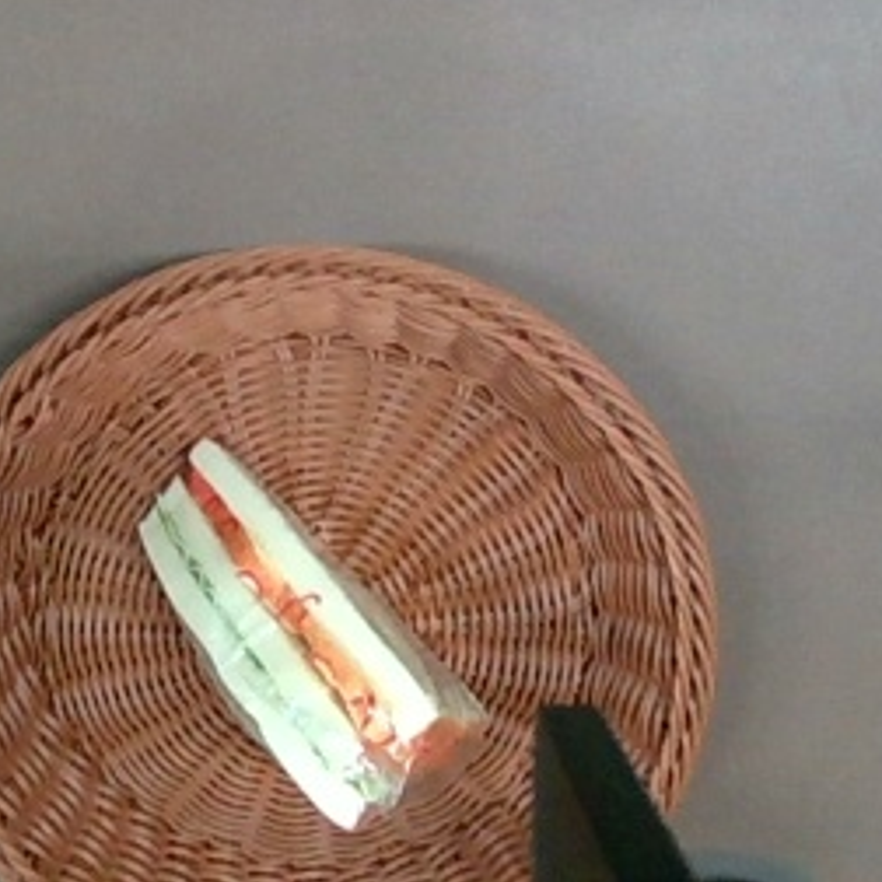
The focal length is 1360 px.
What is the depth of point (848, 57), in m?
0.51
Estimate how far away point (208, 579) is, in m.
0.49
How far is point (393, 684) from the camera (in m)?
0.44
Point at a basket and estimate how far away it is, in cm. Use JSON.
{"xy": [36, 761], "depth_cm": 52.8}
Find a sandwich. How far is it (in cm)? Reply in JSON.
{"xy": [306, 638], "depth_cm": 45.8}
